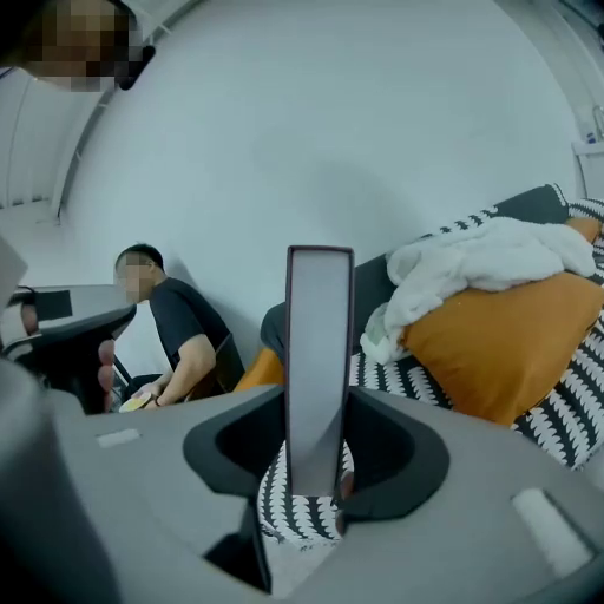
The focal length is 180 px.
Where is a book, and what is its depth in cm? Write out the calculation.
Pixel: (319, 354)
Opposite edges: (287, 371), (348, 371)
Apparent size = 348 - 287 = 61 px
Actual size: about 3.3 cm
Distance = focal length * actual size / apparent size = 180 * 3.3 / 61 = 9.7 cm
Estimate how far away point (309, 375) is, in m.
0.092
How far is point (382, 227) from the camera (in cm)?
58.0
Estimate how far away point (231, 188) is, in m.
0.588
